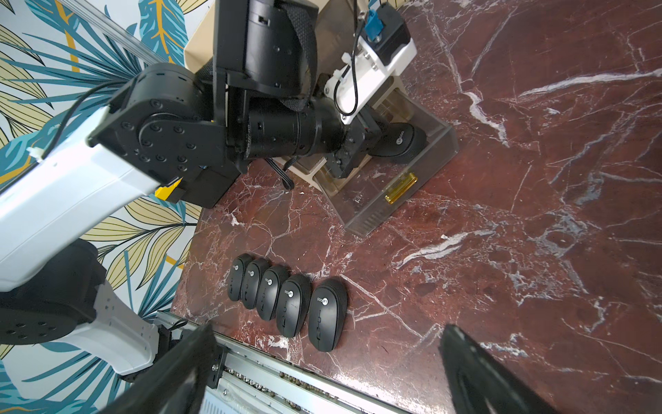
After going 40 cm forward, am I still short of the gold handle?
1) Yes 2) No
Answer: 2
Work out how far left or right the gold handle is from the claw.
1) right by 12.0 cm 2) left by 12.0 cm
Answer: 1
